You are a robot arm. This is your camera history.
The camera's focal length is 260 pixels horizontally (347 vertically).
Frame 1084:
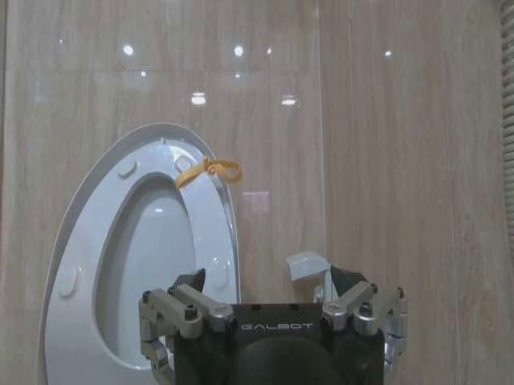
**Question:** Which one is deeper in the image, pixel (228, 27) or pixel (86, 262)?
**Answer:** pixel (228, 27)

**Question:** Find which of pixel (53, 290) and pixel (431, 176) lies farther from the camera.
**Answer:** pixel (53, 290)

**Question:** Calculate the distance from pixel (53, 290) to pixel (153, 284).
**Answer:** 7.4 in

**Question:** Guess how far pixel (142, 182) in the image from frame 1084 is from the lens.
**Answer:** 23.1 in

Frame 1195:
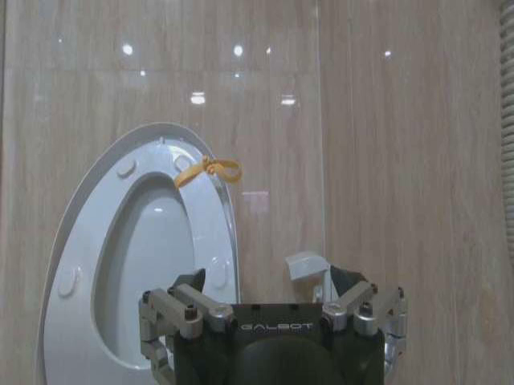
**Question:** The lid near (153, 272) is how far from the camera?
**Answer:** 22.5 in

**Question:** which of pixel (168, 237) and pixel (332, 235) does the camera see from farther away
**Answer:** pixel (332, 235)

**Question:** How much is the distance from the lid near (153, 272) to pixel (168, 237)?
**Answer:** 2.6 in

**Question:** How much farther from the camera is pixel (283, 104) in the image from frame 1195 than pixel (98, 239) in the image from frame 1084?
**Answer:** 15.9 in

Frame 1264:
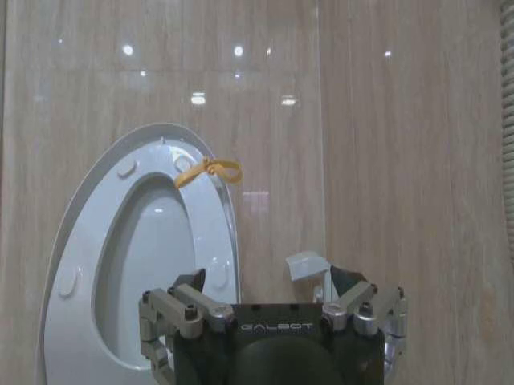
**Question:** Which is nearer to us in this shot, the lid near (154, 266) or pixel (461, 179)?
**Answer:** pixel (461, 179)

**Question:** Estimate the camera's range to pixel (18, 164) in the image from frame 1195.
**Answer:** 33.9 in

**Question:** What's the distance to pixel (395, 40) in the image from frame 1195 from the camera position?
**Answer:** 20.1 in

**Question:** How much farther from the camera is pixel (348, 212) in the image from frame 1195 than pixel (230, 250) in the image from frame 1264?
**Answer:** 7.4 in

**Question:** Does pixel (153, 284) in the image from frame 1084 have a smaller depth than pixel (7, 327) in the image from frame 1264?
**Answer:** yes

